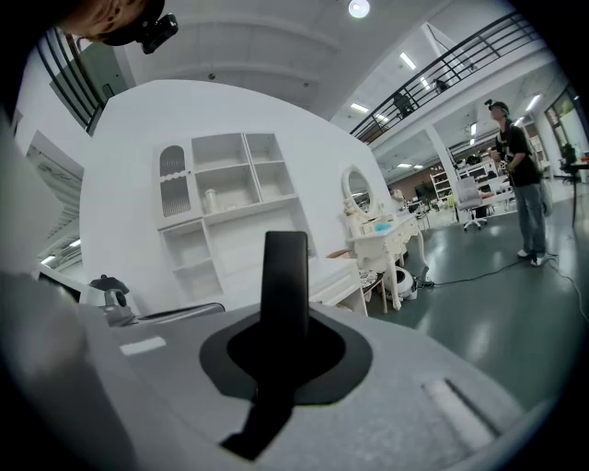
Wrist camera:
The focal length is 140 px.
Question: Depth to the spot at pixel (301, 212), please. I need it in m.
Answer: 1.067 meters

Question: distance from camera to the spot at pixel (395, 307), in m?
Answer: 1.033 meters

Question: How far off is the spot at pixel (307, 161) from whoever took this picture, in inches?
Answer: 55.5 inches

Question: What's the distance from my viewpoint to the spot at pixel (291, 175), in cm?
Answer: 103.3 centimeters

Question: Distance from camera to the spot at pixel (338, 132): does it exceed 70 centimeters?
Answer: Yes

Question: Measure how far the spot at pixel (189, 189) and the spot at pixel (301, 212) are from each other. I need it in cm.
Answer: 80.0 centimeters

